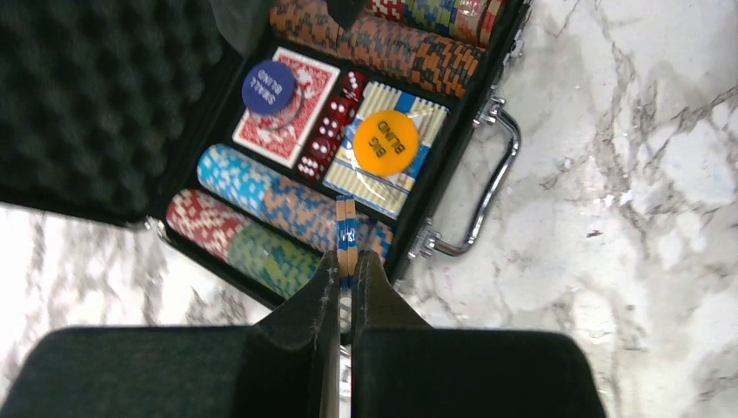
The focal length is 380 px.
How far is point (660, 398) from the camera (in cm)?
24.0
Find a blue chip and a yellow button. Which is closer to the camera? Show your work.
Blue chip: at (267, 91), depth ≈ 31.1 cm
Yellow button: at (388, 137), depth ≈ 27.2 cm
Compare the depths: 27.2 < 31.1
Closer to the camera: yellow button
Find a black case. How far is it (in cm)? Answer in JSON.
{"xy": [39, 154], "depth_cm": 25.1}
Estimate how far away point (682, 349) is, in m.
0.241
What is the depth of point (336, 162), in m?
0.293
